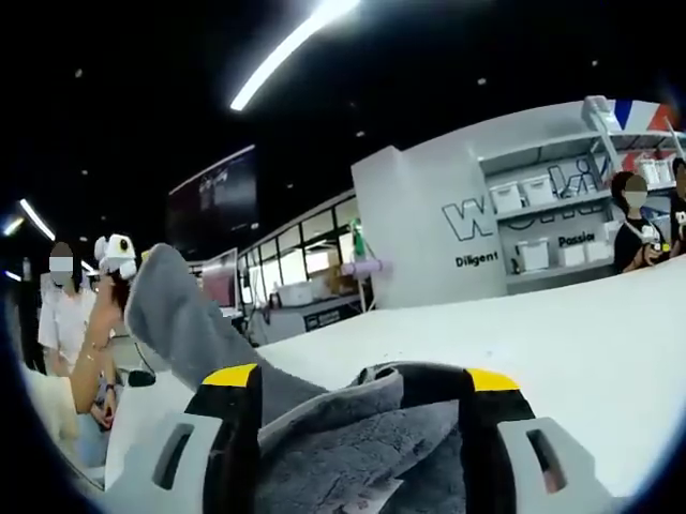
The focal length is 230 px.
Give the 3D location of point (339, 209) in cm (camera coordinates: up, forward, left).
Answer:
(110.6, 418.6, 32.0)

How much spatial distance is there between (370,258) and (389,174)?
3.913ft

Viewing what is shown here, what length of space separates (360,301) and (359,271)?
557 millimetres

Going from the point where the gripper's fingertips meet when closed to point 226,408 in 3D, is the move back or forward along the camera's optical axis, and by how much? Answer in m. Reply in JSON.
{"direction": "back", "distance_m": 0.062}

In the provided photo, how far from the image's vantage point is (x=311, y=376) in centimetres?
42.3

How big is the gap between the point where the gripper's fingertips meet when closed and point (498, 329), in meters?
0.47

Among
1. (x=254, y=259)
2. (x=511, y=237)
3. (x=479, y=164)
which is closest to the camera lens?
(x=479, y=164)

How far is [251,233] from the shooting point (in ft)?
2.44

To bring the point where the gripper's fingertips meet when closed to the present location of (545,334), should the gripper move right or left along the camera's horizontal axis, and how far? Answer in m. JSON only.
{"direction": "right", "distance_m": 0.365}

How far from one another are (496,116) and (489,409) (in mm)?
3163

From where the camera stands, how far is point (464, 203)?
2359mm

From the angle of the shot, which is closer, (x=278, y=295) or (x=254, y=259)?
(x=278, y=295)

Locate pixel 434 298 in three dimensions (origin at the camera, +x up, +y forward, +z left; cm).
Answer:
(-36.6, 262.4, -94.6)

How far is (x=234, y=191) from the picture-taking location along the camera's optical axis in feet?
2.43

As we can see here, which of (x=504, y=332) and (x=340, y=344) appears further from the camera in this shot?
(x=340, y=344)

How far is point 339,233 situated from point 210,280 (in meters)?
3.43

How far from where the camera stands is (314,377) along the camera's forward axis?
1.366ft

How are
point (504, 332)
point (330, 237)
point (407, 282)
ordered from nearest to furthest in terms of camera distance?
point (504, 332)
point (407, 282)
point (330, 237)

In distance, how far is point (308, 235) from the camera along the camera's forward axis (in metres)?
4.71

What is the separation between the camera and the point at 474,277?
2347 mm

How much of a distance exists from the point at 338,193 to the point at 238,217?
3496mm

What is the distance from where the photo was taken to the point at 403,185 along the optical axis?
108.31 inches

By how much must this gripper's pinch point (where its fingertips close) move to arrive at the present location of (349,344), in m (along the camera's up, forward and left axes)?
(-0.163, 0.498, 0.029)

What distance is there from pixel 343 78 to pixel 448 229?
6.858 feet

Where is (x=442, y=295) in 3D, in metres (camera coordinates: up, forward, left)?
(-0.324, 2.574, -1.025)

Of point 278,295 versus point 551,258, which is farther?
point 278,295

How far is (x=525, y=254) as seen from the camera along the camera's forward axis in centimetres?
162.7
